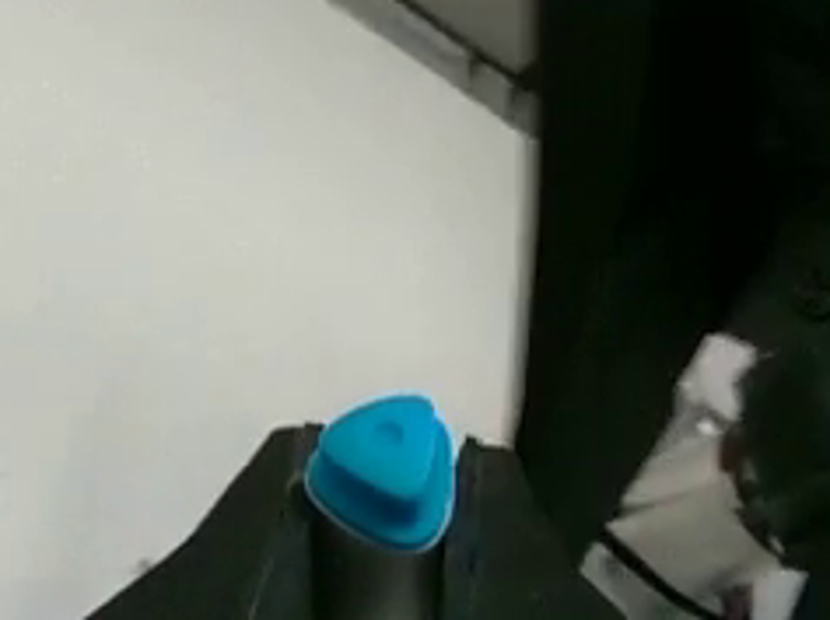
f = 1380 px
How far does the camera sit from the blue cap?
12.1 cm.
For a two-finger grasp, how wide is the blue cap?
1.3 cm.
